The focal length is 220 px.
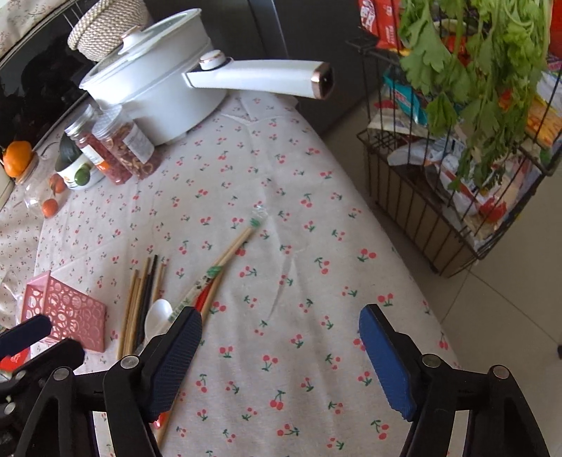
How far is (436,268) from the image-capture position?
0.46 meters

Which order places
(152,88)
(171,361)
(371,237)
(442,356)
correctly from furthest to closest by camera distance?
1. (152,88)
2. (371,237)
3. (442,356)
4. (171,361)

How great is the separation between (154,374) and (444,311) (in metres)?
0.56

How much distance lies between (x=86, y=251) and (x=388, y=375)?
0.44m

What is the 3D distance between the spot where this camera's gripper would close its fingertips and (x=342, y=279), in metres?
0.11

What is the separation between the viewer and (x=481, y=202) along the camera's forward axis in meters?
0.25

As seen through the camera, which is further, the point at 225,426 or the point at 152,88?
the point at 152,88

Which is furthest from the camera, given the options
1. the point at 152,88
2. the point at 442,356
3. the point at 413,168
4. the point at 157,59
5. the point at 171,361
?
the point at 413,168

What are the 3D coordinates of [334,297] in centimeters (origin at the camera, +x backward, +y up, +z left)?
(-22.1, -5.3, -4.6)

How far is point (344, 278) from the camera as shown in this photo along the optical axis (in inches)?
8.88

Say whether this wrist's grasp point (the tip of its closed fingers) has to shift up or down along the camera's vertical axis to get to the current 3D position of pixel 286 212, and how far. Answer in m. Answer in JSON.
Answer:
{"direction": "up", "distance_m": 0.062}

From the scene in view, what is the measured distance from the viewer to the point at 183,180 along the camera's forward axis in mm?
346

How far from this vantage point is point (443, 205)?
0.34 metres

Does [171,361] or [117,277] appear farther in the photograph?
[117,277]

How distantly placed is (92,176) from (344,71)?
0.68m

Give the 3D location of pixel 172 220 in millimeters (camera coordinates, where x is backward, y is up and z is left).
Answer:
(-316, 20, 142)

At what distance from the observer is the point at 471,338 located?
423 millimetres

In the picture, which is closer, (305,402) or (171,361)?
(171,361)

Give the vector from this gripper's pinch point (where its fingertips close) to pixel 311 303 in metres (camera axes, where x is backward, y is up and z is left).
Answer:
(-0.096, -0.023, -0.025)

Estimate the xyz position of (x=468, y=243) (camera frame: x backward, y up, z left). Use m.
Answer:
(-0.312, -0.009, -0.272)

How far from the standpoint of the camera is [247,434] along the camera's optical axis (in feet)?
0.58

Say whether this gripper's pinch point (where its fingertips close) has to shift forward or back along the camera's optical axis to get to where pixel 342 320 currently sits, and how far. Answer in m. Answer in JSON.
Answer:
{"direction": "forward", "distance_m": 0.079}

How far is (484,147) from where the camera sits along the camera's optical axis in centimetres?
15.5

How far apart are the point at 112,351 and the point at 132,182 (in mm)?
270

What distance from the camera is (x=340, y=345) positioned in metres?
0.20

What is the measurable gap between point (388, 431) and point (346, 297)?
0.410ft

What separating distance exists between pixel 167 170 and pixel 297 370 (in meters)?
0.33
